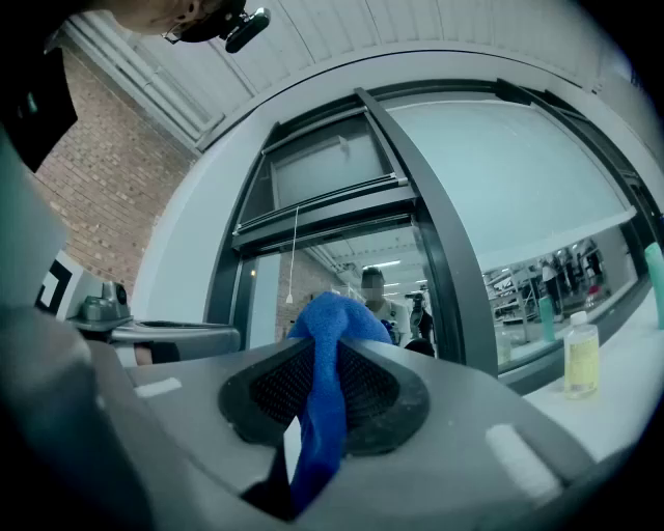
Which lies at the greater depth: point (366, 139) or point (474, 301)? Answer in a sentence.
The farther one is point (366, 139).
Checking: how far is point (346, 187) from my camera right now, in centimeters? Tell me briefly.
Around 54.5 cm.
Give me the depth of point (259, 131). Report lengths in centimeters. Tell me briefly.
Looks like 103.4 cm.
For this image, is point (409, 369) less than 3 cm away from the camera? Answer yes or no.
no
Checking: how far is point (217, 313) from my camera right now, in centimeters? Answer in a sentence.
It's about 59.4 cm away.
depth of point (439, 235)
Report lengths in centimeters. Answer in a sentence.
I'd say 33.3 cm.
